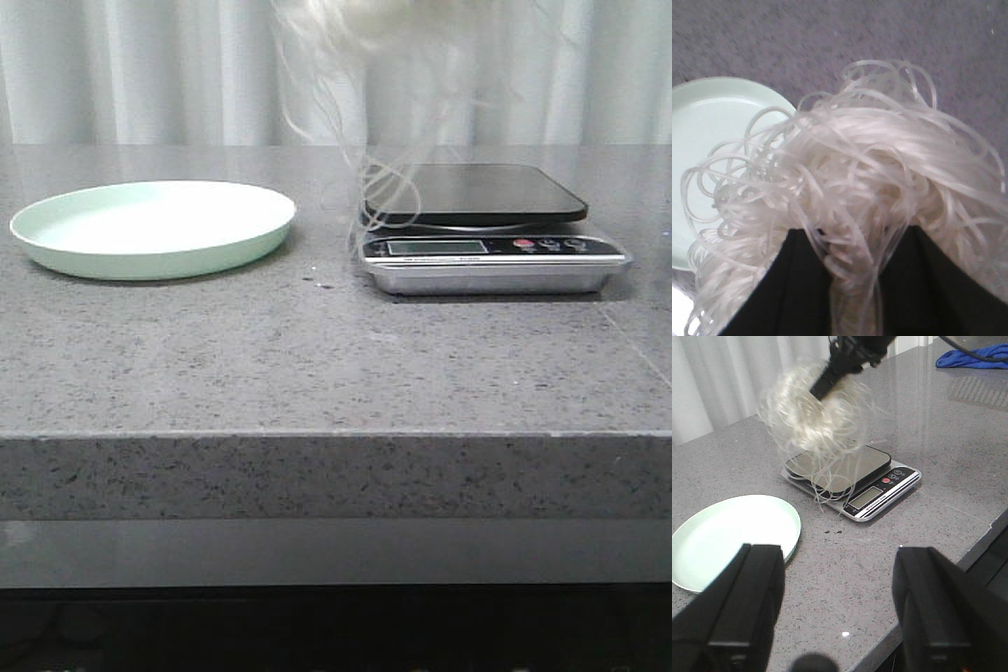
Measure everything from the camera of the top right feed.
Looking at the plate near (674, 160) and the noodles near (863, 182), the one further back is the plate.
The distance separating the noodles near (863, 182) and the plate near (674, 160) is roughly 27 centimetres.
Out of the surface at (953, 169) and the surface at (808, 289), closest to the camera is the surface at (808, 289).
Behind the surface at (799, 251), at a greater camera distance, sits the surface at (936, 75), by 28 centimetres.
